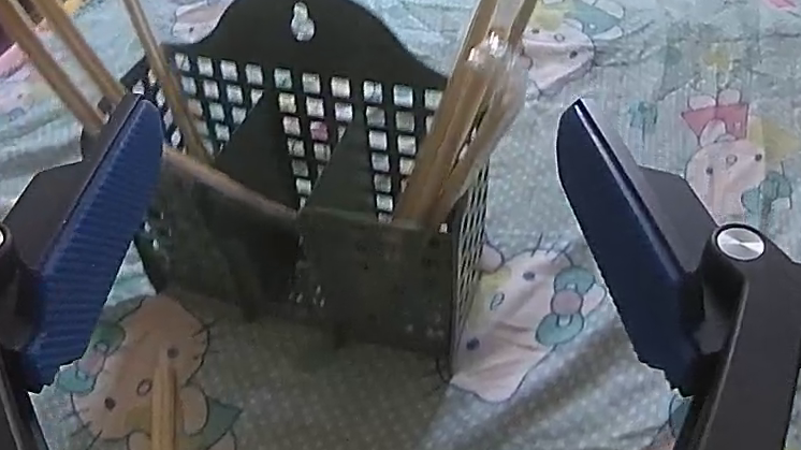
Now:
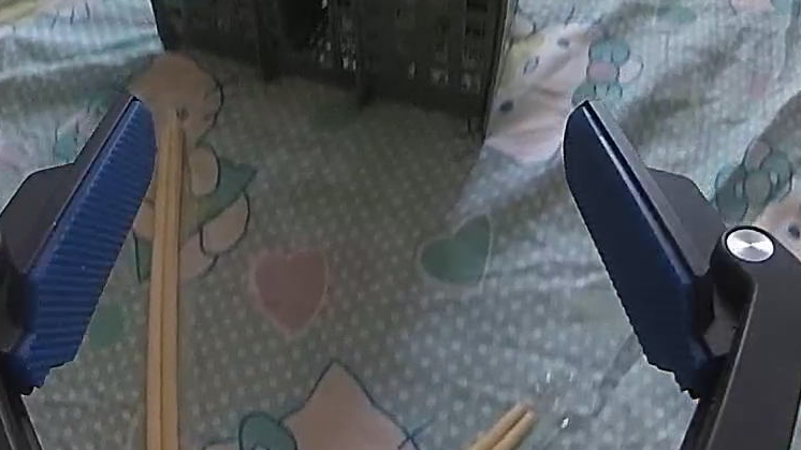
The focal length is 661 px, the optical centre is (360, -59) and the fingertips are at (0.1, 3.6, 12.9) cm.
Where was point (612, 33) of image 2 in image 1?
[577, 262]
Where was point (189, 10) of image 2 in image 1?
[172, 257]
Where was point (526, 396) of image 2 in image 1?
out of view
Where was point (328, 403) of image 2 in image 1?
out of view
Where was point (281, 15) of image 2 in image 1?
[255, 275]
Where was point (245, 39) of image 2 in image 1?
[225, 286]
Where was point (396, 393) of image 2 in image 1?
out of view
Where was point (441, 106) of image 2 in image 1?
[410, 348]
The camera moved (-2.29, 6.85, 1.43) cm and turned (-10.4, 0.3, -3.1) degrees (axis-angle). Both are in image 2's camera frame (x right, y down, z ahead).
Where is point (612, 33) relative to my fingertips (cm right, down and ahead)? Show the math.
Match in image 1: (577, 262)
Lens distortion: too large to triangulate
Depth ~ 31.5 cm
Right of the camera ~ 12.8 cm
Down from the camera ~ 4.7 cm
Offset = (right, down, depth) - fingertips = (12.8, 4.7, 31.5) - (0.1, 3.6, 12.9) = (12.7, 1.1, 18.6) cm
Between the fingers? no
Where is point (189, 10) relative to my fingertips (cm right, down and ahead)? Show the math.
Match in image 1: (172, 257)
Lens distortion: too large to triangulate
Depth ~ 31.0 cm
Right of the camera ~ -8.2 cm
Down from the camera ~ 3.3 cm
Offset = (right, down, depth) - fingertips = (-8.2, 3.3, 31.0) - (0.1, 3.6, 12.9) = (-8.3, -0.3, 18.1) cm
Between the fingers? no
